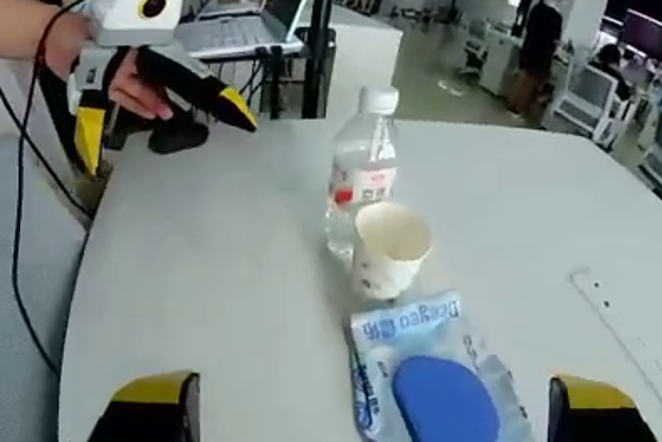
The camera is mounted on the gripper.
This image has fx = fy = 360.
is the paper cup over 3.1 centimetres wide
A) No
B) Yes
B
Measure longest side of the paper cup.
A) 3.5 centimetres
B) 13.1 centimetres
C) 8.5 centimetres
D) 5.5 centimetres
C
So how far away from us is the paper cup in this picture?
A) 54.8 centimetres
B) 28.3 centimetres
B
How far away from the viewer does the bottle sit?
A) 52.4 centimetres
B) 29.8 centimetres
B
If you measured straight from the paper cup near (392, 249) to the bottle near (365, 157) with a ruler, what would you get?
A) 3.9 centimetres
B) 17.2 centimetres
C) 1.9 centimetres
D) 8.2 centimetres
D
